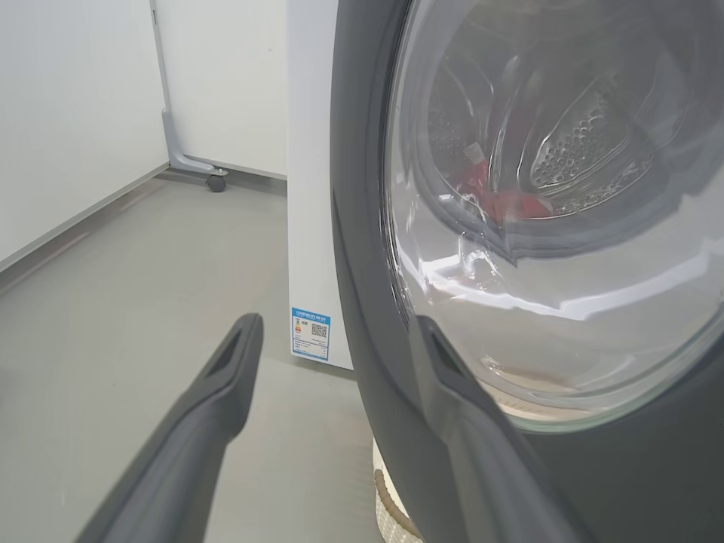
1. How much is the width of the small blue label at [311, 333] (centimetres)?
Around 6.1 cm.
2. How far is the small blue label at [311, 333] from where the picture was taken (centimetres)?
Around 58.4 cm.
